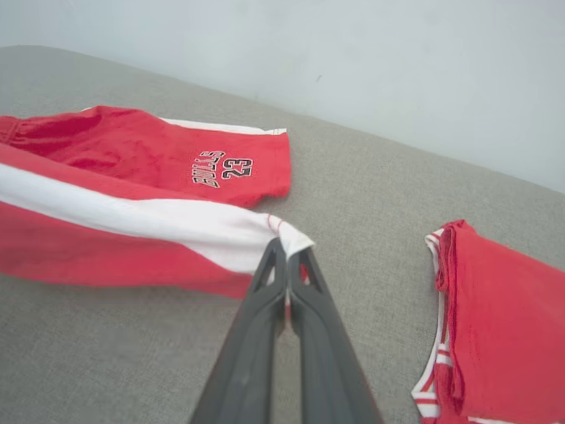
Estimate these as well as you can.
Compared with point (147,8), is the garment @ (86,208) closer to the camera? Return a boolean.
true

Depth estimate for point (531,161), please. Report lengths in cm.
Roughly 52.1 cm.

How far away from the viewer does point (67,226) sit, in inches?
6.4 in.

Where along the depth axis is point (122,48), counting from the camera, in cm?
Around 68.6 cm.

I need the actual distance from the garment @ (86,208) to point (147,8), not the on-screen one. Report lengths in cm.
About 61.6 cm, straight-line.

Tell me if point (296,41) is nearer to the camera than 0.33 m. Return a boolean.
false

